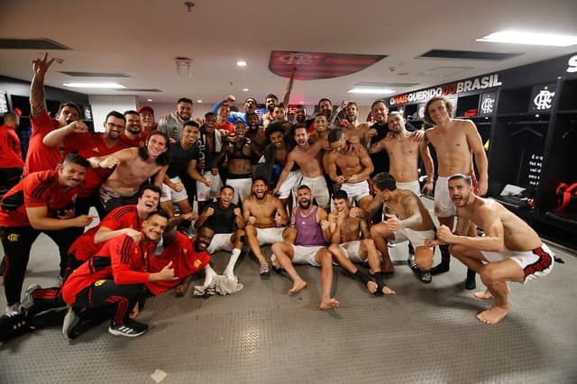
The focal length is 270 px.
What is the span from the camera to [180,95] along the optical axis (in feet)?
30.3

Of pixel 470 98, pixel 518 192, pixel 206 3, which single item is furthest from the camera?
pixel 470 98

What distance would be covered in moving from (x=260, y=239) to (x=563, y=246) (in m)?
4.08

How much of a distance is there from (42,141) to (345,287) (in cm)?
314

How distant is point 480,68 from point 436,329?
205 inches

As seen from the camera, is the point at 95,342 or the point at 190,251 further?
the point at 190,251

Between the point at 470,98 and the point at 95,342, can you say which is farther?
the point at 470,98

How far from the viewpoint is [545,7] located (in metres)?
2.47

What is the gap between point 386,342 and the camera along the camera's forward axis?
187 centimetres

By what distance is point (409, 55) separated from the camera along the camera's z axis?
4.20 meters

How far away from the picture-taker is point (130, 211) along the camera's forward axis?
2.12 metres

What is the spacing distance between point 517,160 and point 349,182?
4.09 m

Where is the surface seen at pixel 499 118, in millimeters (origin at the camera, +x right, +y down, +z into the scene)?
(3992, -1387, 5016)

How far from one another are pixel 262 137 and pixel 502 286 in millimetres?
3055

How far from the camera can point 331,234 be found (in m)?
2.79

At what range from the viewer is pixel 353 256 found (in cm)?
278

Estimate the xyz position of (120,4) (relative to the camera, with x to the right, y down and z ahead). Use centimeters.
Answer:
(-155, -173, 246)

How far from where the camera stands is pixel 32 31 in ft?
10.3

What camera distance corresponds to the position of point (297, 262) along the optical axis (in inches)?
114

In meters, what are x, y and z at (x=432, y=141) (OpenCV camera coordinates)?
(1.57, -0.56, 2.89)

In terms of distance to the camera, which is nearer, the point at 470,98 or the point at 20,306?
the point at 20,306

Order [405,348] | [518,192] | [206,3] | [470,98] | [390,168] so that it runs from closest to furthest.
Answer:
[405,348]
[206,3]
[390,168]
[518,192]
[470,98]

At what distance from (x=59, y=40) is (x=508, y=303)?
5696 millimetres
